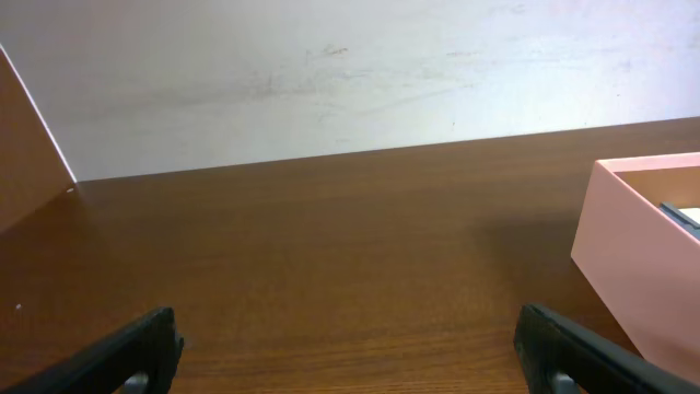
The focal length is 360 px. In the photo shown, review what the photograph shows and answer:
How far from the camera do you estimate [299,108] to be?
1.941 feet

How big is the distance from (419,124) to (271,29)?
27.7 centimetres

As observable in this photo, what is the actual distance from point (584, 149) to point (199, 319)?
0.57 meters

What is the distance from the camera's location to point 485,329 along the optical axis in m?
0.28

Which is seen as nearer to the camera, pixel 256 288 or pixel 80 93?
pixel 256 288

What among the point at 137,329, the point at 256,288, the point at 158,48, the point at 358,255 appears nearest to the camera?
the point at 137,329

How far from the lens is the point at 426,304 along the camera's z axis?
31.4 cm

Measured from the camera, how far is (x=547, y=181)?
18.46 inches

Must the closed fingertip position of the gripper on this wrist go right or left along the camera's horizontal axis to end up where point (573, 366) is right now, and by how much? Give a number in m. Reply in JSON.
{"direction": "right", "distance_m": 0.047}

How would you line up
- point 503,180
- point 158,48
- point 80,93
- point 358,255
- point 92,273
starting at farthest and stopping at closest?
point 80,93, point 158,48, point 503,180, point 92,273, point 358,255

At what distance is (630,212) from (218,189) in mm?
517

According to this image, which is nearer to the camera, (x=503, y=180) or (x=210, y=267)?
(x=210, y=267)

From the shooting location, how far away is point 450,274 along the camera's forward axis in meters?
0.34

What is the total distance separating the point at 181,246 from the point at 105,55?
0.36 m

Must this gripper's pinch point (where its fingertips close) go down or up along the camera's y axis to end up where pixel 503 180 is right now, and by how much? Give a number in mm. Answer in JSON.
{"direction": "up", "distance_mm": 58}

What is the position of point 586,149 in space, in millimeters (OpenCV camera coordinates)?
(356, -73, 532)

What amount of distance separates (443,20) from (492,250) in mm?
355

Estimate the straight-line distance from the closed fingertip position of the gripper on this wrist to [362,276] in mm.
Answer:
265

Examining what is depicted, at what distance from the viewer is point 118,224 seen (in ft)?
1.66

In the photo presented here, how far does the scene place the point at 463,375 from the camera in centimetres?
25.4

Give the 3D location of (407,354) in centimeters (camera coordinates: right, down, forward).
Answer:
(4.4, 12.1, 27.5)

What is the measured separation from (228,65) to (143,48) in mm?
132

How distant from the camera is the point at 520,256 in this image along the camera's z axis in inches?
13.87

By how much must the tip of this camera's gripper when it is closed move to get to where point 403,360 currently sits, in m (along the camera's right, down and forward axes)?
(0.041, 0.091, 0.174)

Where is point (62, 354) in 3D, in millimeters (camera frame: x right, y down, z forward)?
(-258, 140, 315)

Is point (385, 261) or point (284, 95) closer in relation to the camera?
point (385, 261)

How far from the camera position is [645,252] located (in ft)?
0.79
